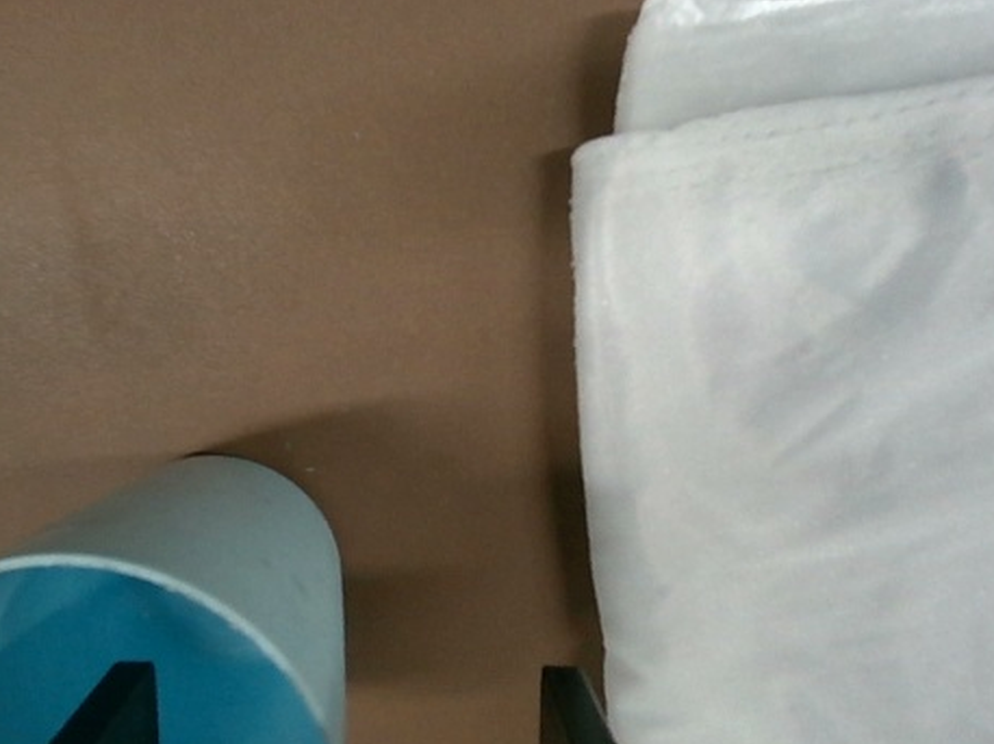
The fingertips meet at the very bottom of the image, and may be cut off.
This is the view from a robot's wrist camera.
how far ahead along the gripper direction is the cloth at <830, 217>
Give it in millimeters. Close to 17 millimeters.
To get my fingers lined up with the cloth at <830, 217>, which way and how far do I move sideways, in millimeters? Just about 99 millimeters right.
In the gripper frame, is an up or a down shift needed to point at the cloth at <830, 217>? It's up.
